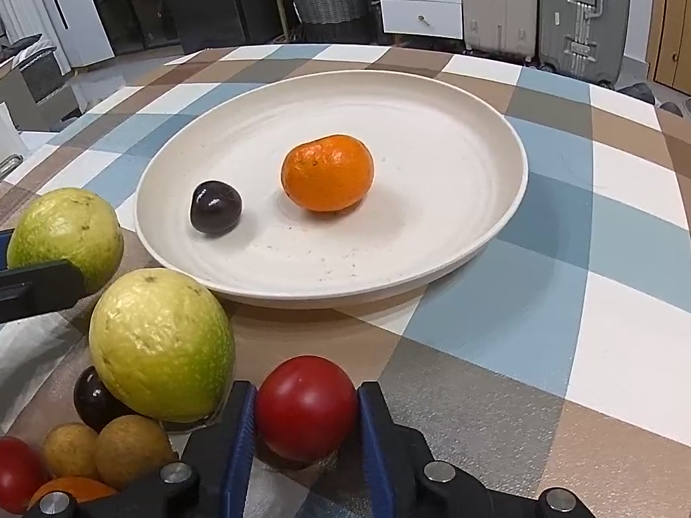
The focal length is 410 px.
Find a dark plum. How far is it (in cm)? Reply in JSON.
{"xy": [216, 207], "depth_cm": 18.3}
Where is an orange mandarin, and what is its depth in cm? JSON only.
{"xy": [327, 172], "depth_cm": 16.4}
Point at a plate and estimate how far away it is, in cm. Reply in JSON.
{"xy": [453, 235], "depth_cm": 16.6}
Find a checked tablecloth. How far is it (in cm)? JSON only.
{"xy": [619, 301], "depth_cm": 13.4}
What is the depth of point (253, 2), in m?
1.64
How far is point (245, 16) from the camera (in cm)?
167.0
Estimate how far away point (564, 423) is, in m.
0.11
